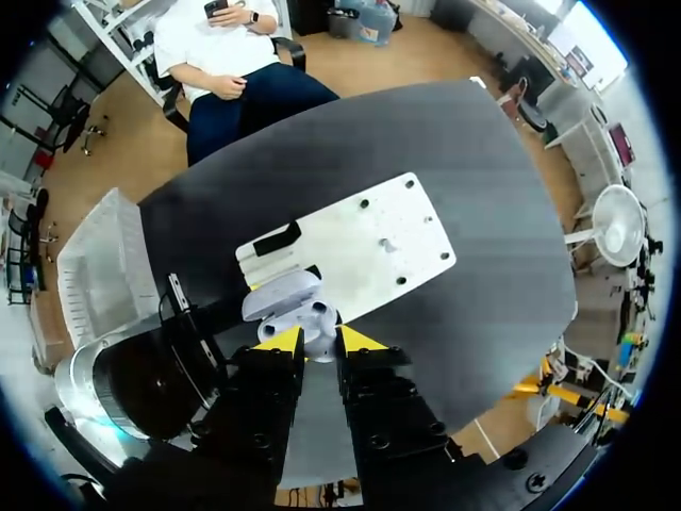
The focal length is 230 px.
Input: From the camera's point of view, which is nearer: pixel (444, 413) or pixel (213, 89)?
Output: pixel (444, 413)
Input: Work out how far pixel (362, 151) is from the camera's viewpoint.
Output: 13.2 inches
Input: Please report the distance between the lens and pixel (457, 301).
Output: 12.1 inches
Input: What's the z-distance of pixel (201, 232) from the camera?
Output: 12.7 inches
